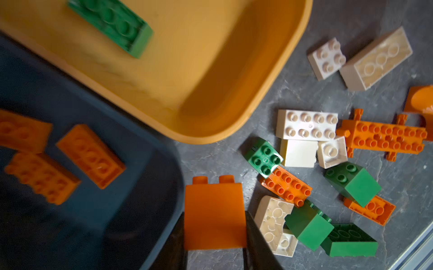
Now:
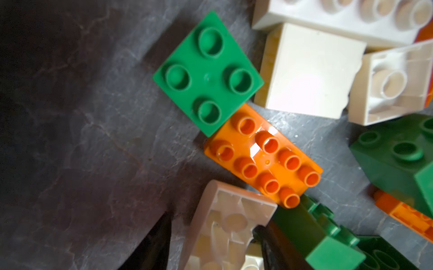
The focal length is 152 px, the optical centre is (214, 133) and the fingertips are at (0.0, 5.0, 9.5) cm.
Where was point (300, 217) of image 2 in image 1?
[304, 210]
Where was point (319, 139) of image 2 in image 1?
[308, 174]
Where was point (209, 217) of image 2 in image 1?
[266, 212]
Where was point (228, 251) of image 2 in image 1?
[275, 227]
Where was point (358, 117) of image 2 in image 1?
[322, 165]
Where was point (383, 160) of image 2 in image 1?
[336, 182]
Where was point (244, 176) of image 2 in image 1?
[278, 193]
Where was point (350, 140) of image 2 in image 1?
[323, 173]
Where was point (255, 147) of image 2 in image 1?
[282, 180]
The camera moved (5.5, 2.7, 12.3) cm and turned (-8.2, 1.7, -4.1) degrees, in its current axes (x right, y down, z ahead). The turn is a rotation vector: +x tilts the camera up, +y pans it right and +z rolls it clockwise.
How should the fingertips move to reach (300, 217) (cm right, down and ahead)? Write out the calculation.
Same point in image 1: (304, 210)
Lens distortion: small, but non-square pixels can throw off triangulation
Depth by eye ≈ 8.6 cm
Right of the camera ≈ 4.9 cm
Down from the camera ≈ 4.4 cm
From the fingertips = (right, down, depth) - fingertips = (4.9, 4.4, 8.6) - (0.0, 5.0, 9.5) = (4.9, -0.6, -0.9) cm
Would the fingertips close on that exact spot? maybe
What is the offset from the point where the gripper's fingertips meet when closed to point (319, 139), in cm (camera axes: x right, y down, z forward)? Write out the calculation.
Same point in image 1: (308, 174)
Lens distortion: small
Corrected for the turn = (308, 174) rotated by (8.2, -1.7, 4.1) degrees = (297, 157)
Disparity in x = 297 - 319 = -22 px
Pixels from centre = 297 - 214 = 83 px
Depth = (focal length · move right - pixels from centre · move ahead) / disparity = (152 · 5.5 - 83 · 12.3) / (-22) = (836 - 1020.9) / (-22) = -184.9 / (-22) = 8.4 cm
Right of the camera = (x - centre x) · depth / focal length = (319 - 214) · 8.4 / 152 = 5.8 cm
Down from the camera = (y - centre y) · depth / focal length = (139 - 133) · 8.4 / 152 = 0.3 cm
From the fingertips = (right, down, depth) - fingertips = (5.8, 0.3, 8.4) - (0.0, 5.0, 9.5) = (5.8, -4.7, -1.1) cm
Would the fingertips close on that exact spot? no
